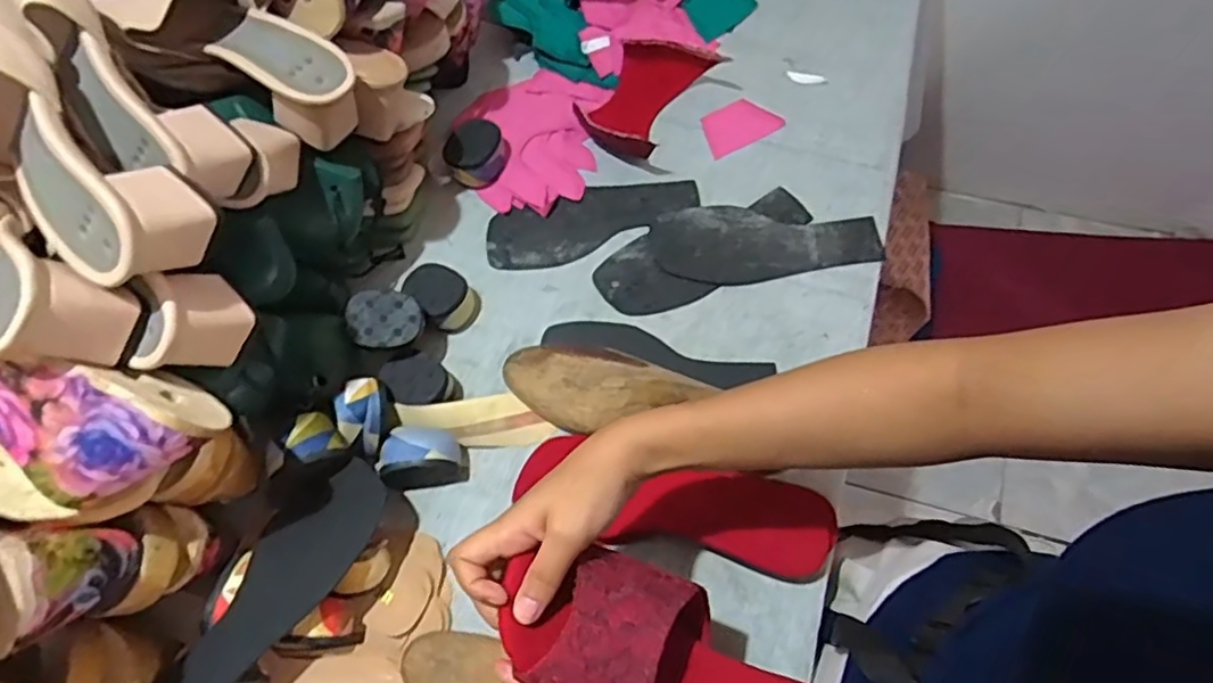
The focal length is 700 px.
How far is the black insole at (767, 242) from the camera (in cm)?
65.2
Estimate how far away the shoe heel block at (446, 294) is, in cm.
63.8
